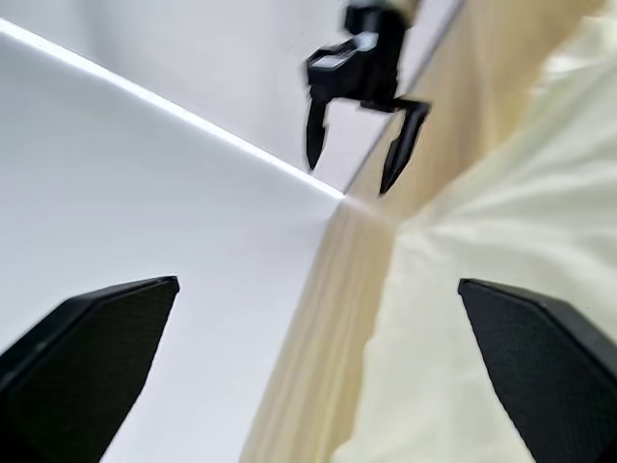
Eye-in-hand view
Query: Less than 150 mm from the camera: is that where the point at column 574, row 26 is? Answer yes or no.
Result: No.
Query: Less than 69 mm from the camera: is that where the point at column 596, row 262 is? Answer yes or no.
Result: No.
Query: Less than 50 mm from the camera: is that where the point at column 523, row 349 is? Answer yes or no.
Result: No.
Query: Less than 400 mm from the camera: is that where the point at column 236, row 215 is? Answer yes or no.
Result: No.
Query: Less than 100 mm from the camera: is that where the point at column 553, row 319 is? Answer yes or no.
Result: Yes.
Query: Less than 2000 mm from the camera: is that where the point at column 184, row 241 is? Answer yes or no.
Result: Yes.
